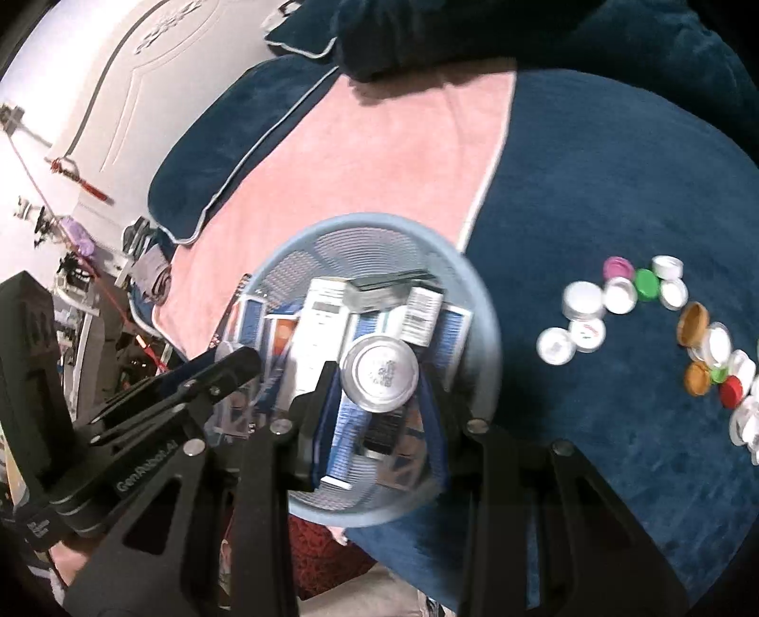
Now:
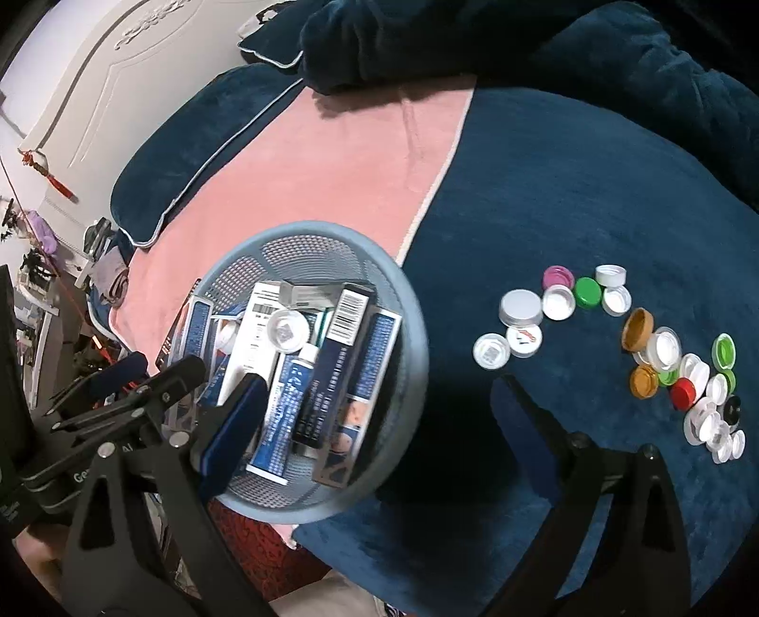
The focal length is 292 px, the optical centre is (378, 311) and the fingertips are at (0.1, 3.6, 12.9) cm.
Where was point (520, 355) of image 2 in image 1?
[583, 350]
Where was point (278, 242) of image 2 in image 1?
[332, 235]
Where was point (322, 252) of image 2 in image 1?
[381, 245]
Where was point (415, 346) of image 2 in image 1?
[487, 343]
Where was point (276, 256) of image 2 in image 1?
[331, 249]
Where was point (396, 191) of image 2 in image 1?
[448, 179]
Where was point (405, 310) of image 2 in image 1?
[476, 305]
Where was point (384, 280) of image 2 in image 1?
[450, 273]
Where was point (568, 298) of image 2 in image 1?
[629, 291]
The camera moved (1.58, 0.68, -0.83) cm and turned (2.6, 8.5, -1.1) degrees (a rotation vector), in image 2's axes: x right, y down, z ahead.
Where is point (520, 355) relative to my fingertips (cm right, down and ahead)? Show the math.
Same point in image 1: (583, 350)
Lens distortion: too large to triangulate
Depth by eye ~ 21.6 cm
Right of the camera ~ 11.6 cm
Down from the camera ~ 3.7 cm
From the fingertips = (right, down, depth) - fingertips = (11.6, 3.7, 21.6) - (0.1, 3.6, 12.9) = (11.5, 0.1, 8.7) cm
Between the fingers? no
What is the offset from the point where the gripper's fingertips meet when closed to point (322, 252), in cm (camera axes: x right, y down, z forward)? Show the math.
Same point in image 1: (381, 245)
Lens distortion: small
Corrected for the turn = (381, 245) rotated by (-2.6, -8.5, 1.1) degrees = (339, 258)
Shift in x = 339 - 322 = 17 px
Pixels from centre = 339 - 378 = -39 px
Depth = (focal length * move right - pixels from centre * move ahead) / shift = (292 * 1.58 - (-39) * (-0.83)) / 17 = (461.36 - 32.37) / 17 = 428.99 / 17 = 25.2 cm
Right of the camera ~ -5.0 cm
Down from the camera ~ -5.2 cm
From the fingertips = (right, down, depth) - fingertips = (-5.0, -5.2, 25.2) - (0.1, 3.6, 12.9) = (-5.1, -8.8, 12.3) cm
Between the fingers? no
